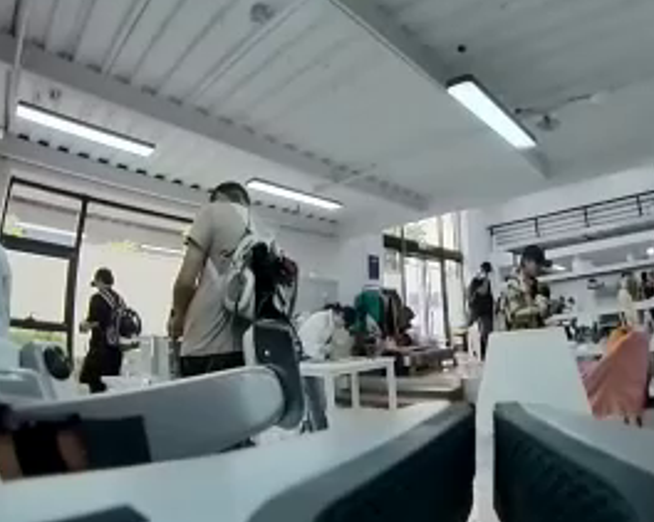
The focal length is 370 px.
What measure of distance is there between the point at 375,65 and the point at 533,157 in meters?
2.26

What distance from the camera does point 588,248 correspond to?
332.8 centimetres

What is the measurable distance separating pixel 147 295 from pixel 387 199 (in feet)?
11.16

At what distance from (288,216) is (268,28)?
134.22 inches

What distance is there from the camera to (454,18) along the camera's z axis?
78.33 inches

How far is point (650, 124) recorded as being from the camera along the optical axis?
2.67m

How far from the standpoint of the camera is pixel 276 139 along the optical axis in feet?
12.77

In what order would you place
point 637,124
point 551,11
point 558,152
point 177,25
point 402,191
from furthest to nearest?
point 402,191 > point 558,152 > point 637,124 > point 177,25 > point 551,11

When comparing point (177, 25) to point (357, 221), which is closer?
point (177, 25)

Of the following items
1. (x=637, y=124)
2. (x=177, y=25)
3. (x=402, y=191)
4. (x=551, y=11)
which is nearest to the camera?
(x=551, y=11)

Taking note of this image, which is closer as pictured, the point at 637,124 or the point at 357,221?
the point at 637,124

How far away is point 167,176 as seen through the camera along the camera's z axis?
5010 mm

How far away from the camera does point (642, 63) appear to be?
6.275 feet

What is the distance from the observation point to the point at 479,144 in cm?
358.0

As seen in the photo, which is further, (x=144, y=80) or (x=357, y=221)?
(x=357, y=221)

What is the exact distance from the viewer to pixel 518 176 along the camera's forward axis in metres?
4.19

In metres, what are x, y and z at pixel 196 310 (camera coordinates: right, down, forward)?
(-0.585, 0.221, 1.776)

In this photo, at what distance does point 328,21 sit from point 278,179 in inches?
107.02

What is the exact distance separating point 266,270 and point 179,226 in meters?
4.07

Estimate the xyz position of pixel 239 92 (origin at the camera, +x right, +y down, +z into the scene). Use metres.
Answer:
(-0.800, -1.370, 3.113)

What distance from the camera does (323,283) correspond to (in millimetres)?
5723

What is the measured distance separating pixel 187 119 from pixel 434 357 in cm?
459.4

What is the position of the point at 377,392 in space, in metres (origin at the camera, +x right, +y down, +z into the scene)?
(0.581, 1.695, 4.784)
